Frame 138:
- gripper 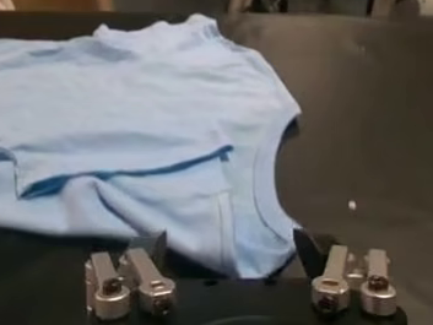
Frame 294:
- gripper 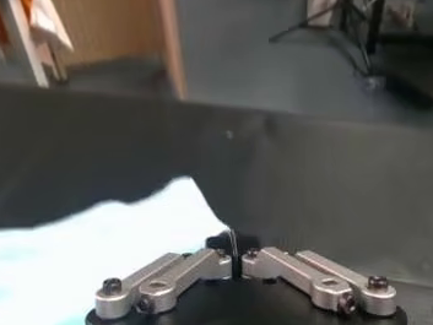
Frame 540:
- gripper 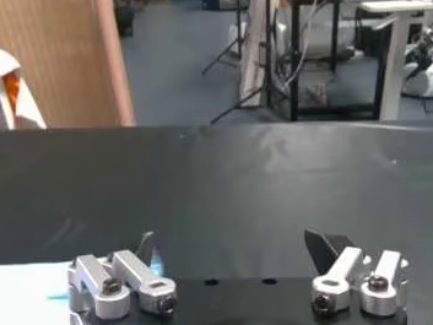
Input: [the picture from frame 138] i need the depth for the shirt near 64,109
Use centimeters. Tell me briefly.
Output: The shirt near 64,109 sits about 38.8 centimetres away.
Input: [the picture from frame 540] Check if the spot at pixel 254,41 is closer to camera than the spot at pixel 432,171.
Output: no
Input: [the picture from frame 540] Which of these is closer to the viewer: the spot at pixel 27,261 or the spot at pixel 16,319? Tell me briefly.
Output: Looks like the spot at pixel 16,319.
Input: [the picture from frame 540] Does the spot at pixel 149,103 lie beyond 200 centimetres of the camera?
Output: yes
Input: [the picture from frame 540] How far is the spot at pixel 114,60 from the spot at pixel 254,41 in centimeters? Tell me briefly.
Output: 118.6 centimetres
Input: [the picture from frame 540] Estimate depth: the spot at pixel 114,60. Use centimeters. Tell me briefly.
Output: That's 163.5 centimetres.
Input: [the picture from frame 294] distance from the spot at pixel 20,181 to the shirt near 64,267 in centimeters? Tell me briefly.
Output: About 9.9 centimetres, straight-line.
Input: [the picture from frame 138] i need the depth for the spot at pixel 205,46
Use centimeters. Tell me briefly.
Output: Roughly 48.9 centimetres from the viewpoint.
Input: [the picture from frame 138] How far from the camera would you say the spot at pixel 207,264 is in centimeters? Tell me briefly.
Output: The depth is 25.9 centimetres.
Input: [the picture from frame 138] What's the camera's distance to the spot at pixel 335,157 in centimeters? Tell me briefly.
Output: It's about 33.3 centimetres away.
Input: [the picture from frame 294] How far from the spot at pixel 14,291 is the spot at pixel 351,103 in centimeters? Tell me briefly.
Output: 170.1 centimetres
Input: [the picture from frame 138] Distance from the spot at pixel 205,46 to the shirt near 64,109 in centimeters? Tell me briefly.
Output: About 19.0 centimetres apart.
